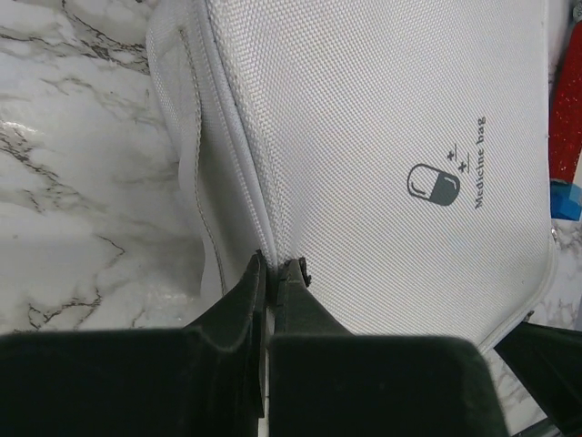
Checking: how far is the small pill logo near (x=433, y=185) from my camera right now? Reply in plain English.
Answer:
Estimated at 0.183 m.
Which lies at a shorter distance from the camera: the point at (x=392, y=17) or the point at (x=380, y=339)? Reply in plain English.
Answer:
The point at (x=380, y=339) sits closer.
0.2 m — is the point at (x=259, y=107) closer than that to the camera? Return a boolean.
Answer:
true
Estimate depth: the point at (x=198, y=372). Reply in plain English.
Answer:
Roughly 0.039 m.
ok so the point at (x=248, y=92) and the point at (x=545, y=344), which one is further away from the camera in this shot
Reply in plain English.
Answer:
My answer is the point at (x=545, y=344).
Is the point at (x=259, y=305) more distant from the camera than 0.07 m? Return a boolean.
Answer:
true
